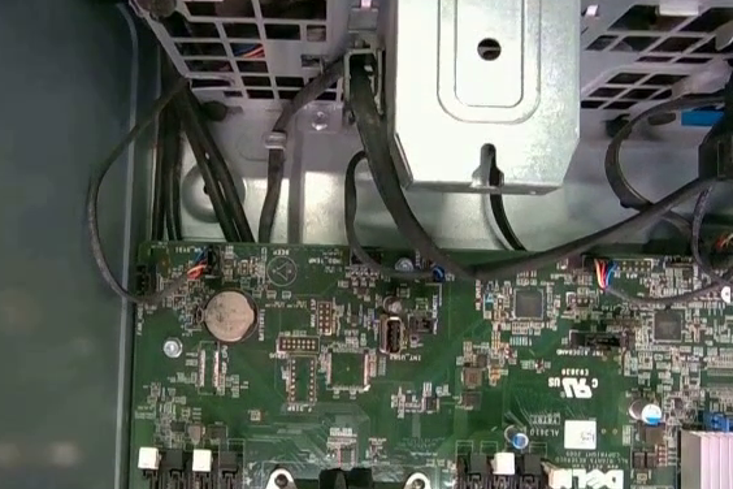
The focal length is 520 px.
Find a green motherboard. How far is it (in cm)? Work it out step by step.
Location: (295, 360)
Opposite edges: (133, 403), (700, 419)
Span in pixels = sqrt((700 - 133)^2 + (419 - 403)^2) = 567 px
True span ≈ 23.5 cm
Distance from the camera = focal length * true span / span in pixels = 520 * 23.5 / 567 = 21.6 cm
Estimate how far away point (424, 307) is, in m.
0.213
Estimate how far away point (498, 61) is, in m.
0.133
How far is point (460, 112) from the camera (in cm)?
13.4
